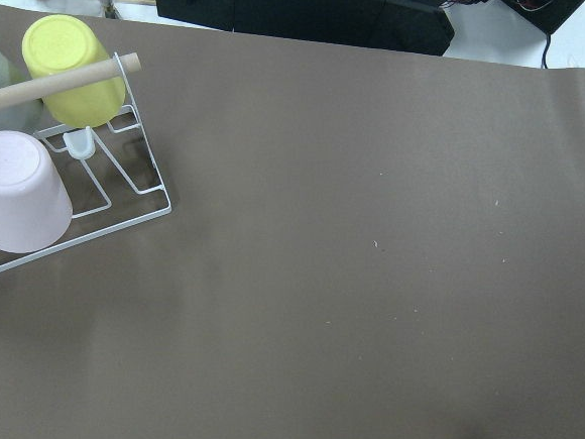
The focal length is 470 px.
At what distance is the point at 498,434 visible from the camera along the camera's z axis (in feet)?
1.60

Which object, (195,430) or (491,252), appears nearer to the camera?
(195,430)

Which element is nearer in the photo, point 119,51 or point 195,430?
point 195,430

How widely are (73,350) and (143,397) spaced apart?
82 millimetres

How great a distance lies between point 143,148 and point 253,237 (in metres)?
0.16

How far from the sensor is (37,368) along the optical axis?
0.44 metres

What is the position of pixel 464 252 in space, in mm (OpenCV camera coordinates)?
(199, 39, 546)

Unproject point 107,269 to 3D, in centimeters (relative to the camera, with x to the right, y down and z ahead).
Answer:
(-18.9, 5.2, 47.5)

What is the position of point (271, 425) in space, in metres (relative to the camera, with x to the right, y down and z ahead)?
(-0.020, 0.201, 0.455)

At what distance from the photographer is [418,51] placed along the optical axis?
64.9 centimetres

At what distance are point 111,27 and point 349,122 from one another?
307 millimetres

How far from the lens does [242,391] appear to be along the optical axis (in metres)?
0.46

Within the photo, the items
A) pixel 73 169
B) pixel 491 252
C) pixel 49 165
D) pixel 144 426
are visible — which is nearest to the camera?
pixel 49 165

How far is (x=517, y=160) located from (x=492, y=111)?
2.86 inches

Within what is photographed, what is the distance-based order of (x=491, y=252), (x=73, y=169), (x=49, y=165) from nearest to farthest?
1. (x=49, y=165)
2. (x=73, y=169)
3. (x=491, y=252)

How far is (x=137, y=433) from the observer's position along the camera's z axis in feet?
1.42

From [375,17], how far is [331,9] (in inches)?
2.27

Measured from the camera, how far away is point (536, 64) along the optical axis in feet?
2.58

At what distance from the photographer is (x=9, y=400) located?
1.391 ft

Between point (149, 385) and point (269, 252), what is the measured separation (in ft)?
0.58

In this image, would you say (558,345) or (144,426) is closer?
(144,426)

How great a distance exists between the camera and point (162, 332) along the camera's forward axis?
46.5 cm

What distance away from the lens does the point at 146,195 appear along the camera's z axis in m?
0.51
